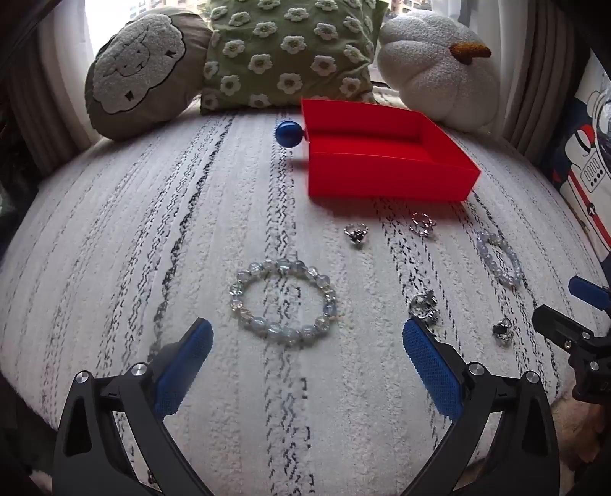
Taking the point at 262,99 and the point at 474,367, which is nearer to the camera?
the point at 474,367

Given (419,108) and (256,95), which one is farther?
(419,108)

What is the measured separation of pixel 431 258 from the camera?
0.637 ft

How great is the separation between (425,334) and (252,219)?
178mm

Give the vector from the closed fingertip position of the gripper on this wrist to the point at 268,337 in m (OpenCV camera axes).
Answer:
(-0.025, 0.022, 0.022)

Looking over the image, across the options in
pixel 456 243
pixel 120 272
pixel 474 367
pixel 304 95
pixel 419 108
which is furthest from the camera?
pixel 419 108

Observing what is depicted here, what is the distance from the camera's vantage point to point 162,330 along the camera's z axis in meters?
0.15

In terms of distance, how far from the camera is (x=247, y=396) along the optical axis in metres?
0.13

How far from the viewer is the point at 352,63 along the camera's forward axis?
0.34 metres

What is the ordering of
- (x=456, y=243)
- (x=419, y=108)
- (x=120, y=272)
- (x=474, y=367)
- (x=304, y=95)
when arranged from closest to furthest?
(x=474, y=367) < (x=120, y=272) < (x=456, y=243) < (x=304, y=95) < (x=419, y=108)

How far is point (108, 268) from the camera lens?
0.18 metres

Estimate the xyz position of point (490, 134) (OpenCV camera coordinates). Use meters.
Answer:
(0.496, -0.317, 0.418)

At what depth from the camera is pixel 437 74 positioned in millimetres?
322

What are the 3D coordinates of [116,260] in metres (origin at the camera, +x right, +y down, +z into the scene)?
(-0.196, 0.007, 0.186)

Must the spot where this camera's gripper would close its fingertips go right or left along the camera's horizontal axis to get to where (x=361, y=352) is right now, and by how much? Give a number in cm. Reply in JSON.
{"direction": "right", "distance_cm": 3.9}

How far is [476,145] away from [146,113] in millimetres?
719

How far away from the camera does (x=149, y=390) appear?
0.182 ft

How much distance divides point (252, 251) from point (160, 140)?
35.0cm

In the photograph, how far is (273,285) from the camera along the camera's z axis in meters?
0.18

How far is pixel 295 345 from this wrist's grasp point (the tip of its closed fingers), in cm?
3.3

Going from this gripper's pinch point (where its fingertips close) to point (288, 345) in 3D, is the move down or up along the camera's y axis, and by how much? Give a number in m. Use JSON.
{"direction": "down", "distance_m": 0.027}

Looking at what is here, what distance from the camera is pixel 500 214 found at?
9.50 inches

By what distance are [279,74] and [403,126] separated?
247 millimetres

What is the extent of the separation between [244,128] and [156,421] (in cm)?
40.8

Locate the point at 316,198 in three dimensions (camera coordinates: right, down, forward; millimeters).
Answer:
(12, -57, 237)

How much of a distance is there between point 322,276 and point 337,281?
0.49 inches

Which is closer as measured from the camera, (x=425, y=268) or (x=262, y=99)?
(x=425, y=268)
